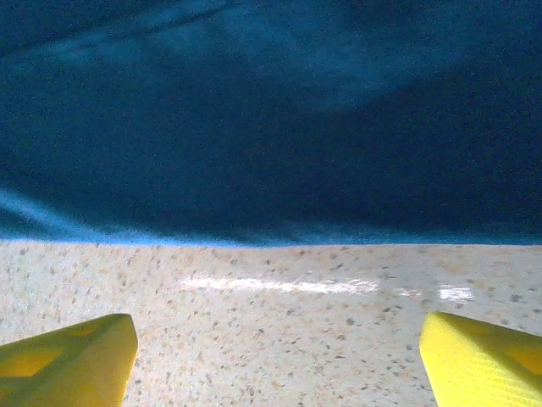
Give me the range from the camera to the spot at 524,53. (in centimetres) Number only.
10.1
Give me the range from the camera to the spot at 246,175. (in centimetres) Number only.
14.3
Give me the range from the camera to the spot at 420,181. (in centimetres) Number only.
12.1
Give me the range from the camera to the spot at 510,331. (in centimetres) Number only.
7.7
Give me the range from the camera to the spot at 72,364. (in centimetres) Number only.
6.7
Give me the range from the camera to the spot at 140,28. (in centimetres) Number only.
13.9
